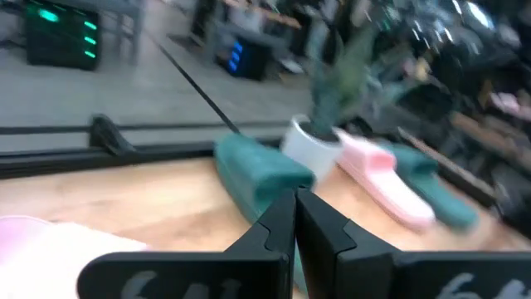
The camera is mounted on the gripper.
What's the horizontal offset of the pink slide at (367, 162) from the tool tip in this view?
Roughly 17.0 cm right.
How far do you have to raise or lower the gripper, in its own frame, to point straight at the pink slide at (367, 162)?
Move the gripper 12.9 cm down.
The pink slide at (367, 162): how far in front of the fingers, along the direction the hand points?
The pink slide at (367, 162) is 35.7 cm ahead.
